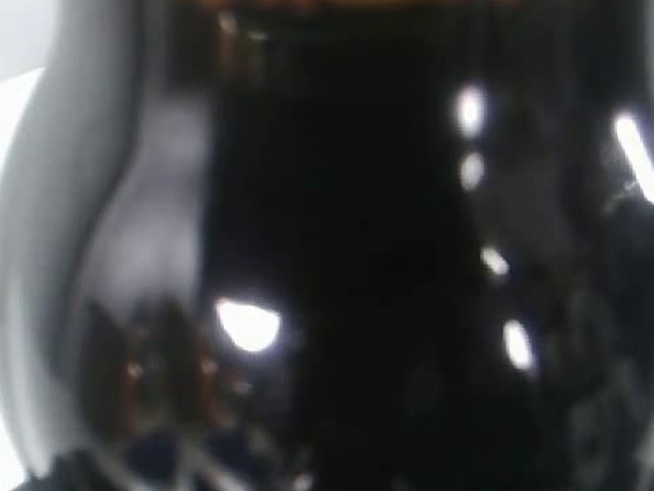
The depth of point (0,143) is 43.3cm.
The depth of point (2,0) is 45.5cm.
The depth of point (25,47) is 48.3cm.
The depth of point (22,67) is 48.9cm.
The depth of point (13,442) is 24.8cm.
